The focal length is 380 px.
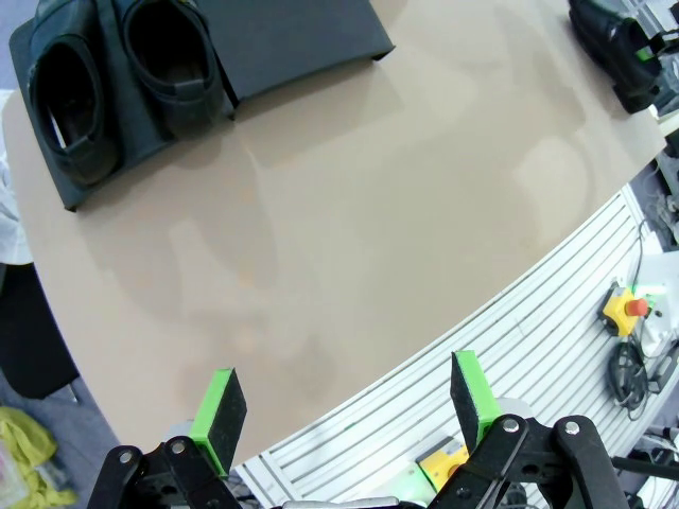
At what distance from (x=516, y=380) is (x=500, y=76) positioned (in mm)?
527

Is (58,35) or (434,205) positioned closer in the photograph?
(58,35)

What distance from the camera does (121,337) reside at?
0.376 m

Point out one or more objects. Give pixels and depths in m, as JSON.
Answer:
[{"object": "counter", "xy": [350, 212], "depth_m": 0.455}]

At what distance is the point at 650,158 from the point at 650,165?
6.240ft

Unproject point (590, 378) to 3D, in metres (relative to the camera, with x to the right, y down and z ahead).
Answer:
(0.517, 0.241, 0.670)

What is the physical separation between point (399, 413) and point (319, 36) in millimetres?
546

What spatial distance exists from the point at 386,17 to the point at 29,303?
3.392ft

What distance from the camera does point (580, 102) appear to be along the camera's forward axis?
1.945 ft

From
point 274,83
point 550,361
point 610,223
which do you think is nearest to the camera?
point 274,83

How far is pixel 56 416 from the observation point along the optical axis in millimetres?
1050

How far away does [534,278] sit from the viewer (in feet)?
2.170

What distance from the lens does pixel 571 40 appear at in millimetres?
624

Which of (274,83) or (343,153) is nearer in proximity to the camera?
(274,83)

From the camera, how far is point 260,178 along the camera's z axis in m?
0.436

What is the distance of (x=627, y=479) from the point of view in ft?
2.040

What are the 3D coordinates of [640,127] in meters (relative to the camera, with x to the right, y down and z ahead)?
(0.663, -0.304, 0.642)

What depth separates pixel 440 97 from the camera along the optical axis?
511 millimetres
